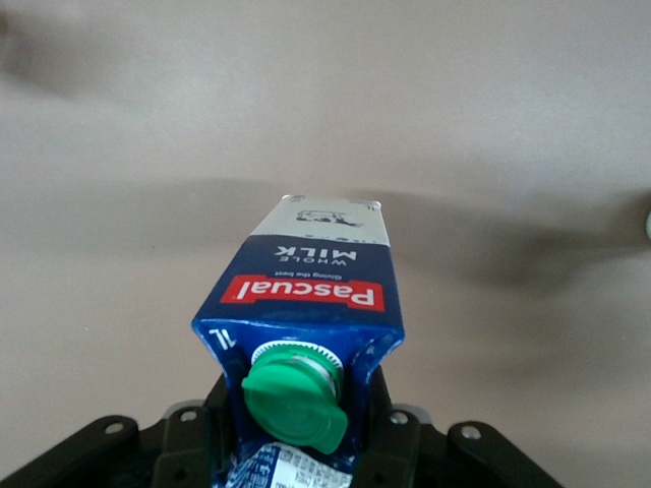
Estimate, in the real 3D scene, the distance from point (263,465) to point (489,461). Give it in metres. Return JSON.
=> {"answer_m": 0.079}
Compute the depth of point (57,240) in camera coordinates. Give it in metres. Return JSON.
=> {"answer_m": 0.491}
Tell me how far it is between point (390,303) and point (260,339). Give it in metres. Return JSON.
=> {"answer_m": 0.046}
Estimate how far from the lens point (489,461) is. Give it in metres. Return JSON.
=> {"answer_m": 0.096}
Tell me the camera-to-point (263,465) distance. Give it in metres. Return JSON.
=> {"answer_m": 0.138}
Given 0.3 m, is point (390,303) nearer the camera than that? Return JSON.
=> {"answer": true}
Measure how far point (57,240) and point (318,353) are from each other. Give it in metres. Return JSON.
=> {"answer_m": 0.499}
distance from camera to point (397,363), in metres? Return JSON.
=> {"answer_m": 0.536}
